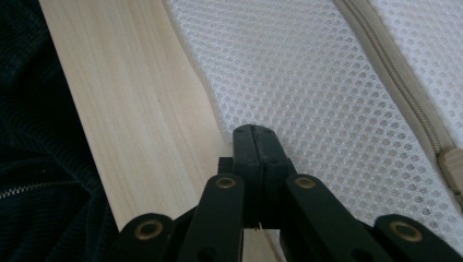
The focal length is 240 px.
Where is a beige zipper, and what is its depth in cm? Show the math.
Pixel: (394, 66)
Opposite edges: (398, 106), (424, 90)
Span in the image = sqrt((424 - 398)^2 + (106 - 90)^2) = 31 px
Actual span: about 1.4 cm
Depth = focal length * actual span / span in the image = 240 * 1.4 / 31 = 10.8 cm
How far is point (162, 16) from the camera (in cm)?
13.1
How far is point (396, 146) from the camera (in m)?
0.105
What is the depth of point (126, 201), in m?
0.121
